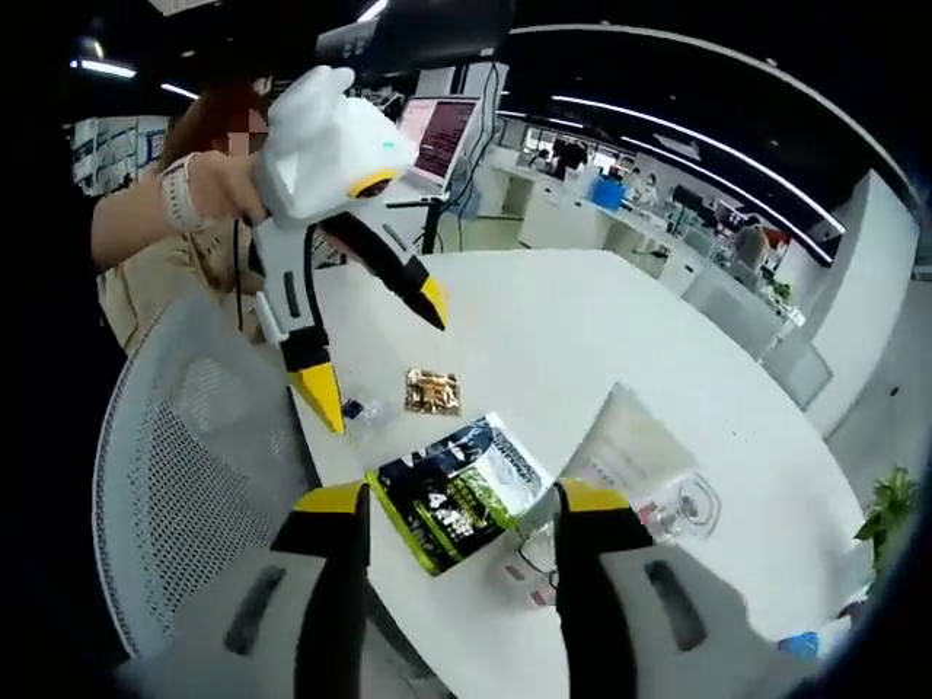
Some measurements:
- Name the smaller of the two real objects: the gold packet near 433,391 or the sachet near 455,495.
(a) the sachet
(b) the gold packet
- b
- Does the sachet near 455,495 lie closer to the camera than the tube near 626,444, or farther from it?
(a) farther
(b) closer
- a
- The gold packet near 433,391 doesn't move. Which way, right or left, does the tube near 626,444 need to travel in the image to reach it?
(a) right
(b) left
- b
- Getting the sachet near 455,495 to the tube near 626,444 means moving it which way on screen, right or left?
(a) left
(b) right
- b
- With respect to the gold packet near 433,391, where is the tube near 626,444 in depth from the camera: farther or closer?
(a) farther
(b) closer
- b
